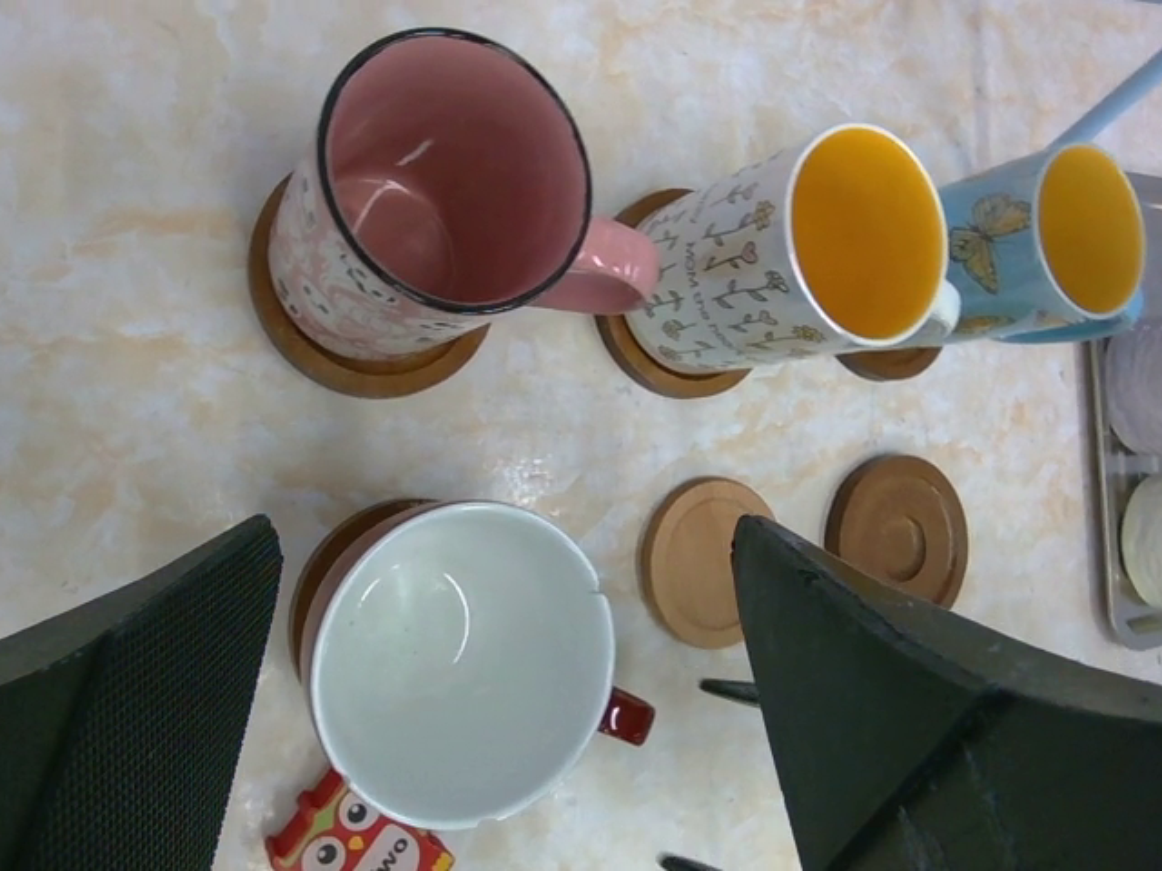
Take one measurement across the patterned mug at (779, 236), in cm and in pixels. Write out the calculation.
Actual span ≈ 7.9 cm
Edge pixels: (769, 159), (797, 358)
Span in pixels = √((797 − 769)² + (358 − 159)²) = 201 px
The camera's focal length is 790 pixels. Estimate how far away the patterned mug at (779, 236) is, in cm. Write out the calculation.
Distance from the camera = focal length × actual span / span in pixels = 790 × 7.9 / 201 = 31.0 cm
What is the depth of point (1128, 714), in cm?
5.7
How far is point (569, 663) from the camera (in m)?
0.298
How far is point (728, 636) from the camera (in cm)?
41.4
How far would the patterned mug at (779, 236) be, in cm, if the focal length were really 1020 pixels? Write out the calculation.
Distance from the camera = focal length × actual span / span in pixels = 1020 × 7.9 / 201 = 40.1 cm
